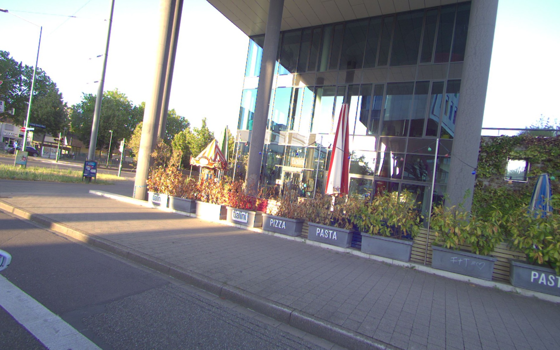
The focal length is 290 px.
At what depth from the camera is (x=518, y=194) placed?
15733 mm

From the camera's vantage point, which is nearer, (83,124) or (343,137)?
(343,137)

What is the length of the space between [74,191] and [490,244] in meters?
14.2

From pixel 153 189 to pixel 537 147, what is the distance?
19088mm

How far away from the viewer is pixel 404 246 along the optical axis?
585 cm

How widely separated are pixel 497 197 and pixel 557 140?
3.87 meters

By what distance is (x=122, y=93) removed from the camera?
225ft

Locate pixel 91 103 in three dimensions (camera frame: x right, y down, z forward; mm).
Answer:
(-42959, -17287, 65067)

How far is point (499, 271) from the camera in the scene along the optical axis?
548 cm

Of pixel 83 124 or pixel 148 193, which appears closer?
pixel 148 193

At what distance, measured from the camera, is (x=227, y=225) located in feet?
26.9

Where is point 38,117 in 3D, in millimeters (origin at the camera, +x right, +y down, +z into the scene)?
(-39962, -10257, 47333)

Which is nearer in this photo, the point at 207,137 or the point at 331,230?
the point at 331,230

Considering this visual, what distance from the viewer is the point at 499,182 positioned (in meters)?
16.3

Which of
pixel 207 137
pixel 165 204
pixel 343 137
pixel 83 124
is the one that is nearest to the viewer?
pixel 165 204

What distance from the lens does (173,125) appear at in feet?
241

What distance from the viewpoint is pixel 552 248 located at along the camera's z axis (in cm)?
464

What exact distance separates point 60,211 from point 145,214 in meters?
1.98

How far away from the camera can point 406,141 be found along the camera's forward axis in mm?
14104

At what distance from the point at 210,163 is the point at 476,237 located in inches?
352

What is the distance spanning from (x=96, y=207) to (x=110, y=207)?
41 cm

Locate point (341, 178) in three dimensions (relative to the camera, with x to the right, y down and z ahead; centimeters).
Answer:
(220, -14, 1047)

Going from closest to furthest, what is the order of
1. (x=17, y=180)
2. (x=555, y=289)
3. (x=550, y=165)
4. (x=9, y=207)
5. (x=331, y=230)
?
(x=555, y=289), (x=331, y=230), (x=9, y=207), (x=17, y=180), (x=550, y=165)
